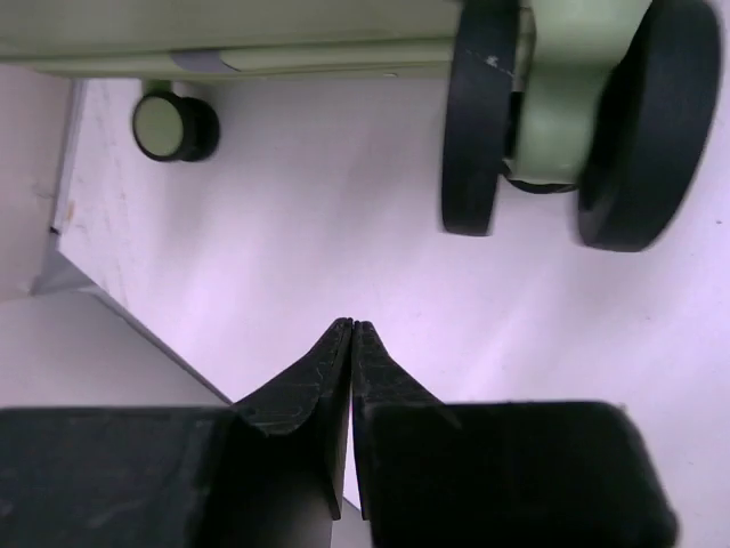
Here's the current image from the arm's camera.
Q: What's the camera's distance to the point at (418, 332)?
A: 34.4 cm.
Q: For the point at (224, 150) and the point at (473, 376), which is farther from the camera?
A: The point at (224, 150).
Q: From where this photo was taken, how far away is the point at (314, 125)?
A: 34.9 cm.
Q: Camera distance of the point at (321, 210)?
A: 36.1 cm.
